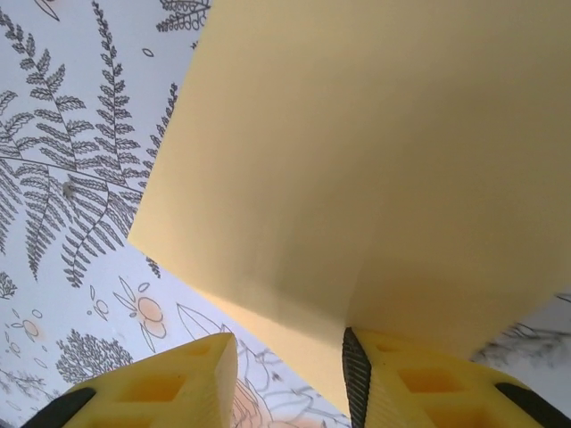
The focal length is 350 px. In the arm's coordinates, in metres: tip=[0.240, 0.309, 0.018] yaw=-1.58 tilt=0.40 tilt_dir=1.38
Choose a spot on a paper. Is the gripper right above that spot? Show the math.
Paper: at (366, 155)
Going straight down, the gripper lands at: (303, 326)
Error right in the image ≈ 0.016 m
Error up in the image ≈ 0.051 m
Image right, in the arm's axes = (cos(yaw), sin(yaw)) = (cos(-1.58), sin(-1.58)) = (-0.009, -1.000)
Image up, in the arm's axes = (-sin(yaw), cos(yaw)) = (1.000, -0.009)
Move = error right * image right + error up * image up = 0.016 * (-0.009, -1.000) + 0.051 * (1.000, -0.009) = (0.051, -0.016) m
Target = tip + move = (0.240, 0.309) + (0.051, -0.016) = (0.291, 0.293) m
Distance to move = sqrt(0.051^2 + (-0.016)^2) = 0.053 m
Lined up (within 0.02 m)? 0.053 >= 0.02, so no
